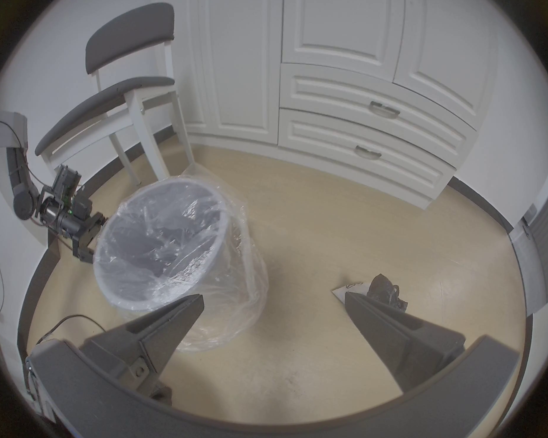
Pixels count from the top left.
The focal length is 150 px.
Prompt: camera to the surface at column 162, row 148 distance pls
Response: Close to 90.7 centimeters.

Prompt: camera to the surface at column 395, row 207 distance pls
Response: Close to 57.4 centimeters.

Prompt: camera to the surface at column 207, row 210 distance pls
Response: Close to 22.0 centimeters.

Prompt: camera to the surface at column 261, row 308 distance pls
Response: Close to 33.5 centimeters.

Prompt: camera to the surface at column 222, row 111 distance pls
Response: Close to 66.0 centimeters.

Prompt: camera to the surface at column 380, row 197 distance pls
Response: Close to 60.9 centimeters.

